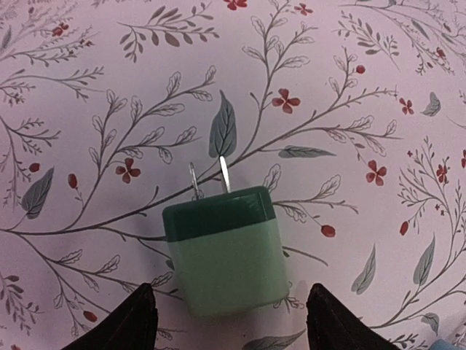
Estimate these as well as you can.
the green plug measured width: 39 mm
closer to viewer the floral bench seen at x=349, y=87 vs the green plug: The green plug
